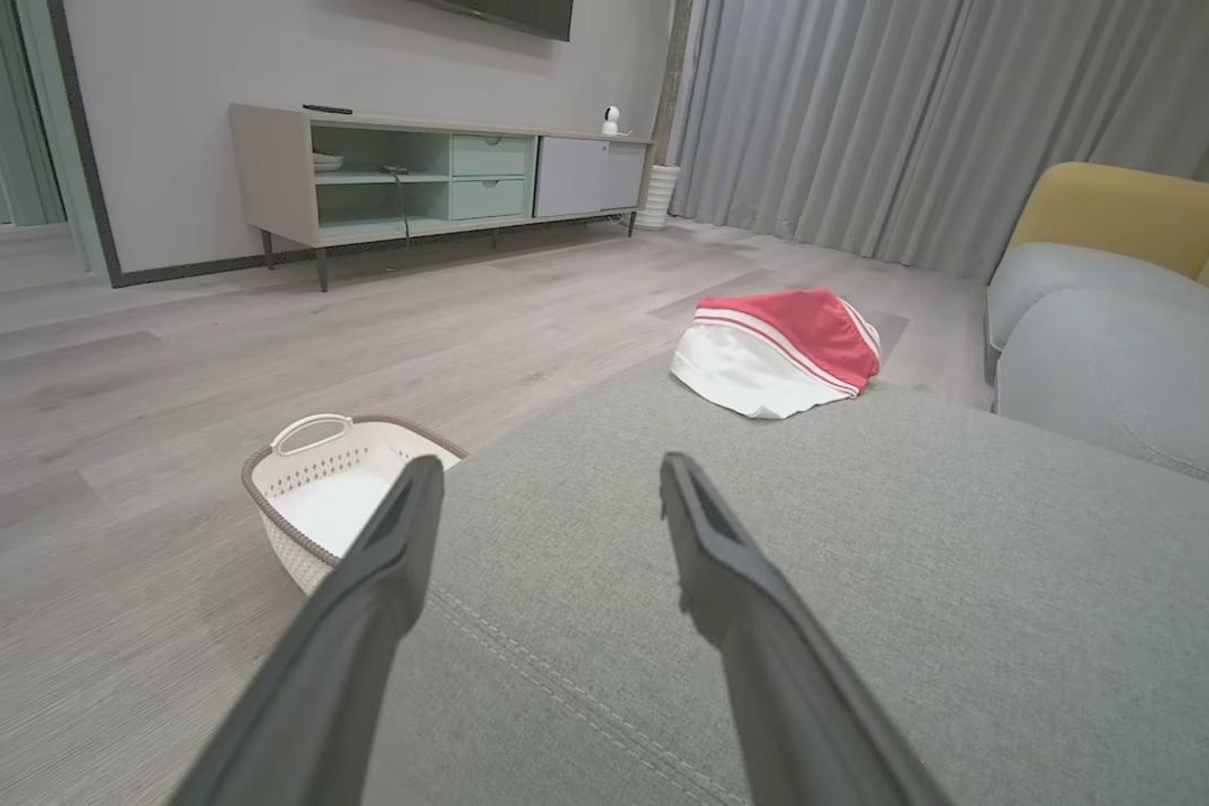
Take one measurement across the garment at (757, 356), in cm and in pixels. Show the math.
Actual size ~ 19.9 cm
Endpoints: (671, 364), (879, 346)
Apparent size = sqrt((879 - 671)**2 + (364 - 346)**2) = 209 px
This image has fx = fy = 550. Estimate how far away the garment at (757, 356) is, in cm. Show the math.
Distance from the camera = focal length * actual size / apparent size = 550 * 19.9 / 209 = 52.4 cm
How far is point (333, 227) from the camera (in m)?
1.735
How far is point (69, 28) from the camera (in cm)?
128.3
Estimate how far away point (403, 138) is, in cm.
193.2
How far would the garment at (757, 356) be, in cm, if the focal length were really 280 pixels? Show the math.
Distance from the camera = focal length * actual size / apparent size = 280 * 19.9 / 209 = 26.7 cm
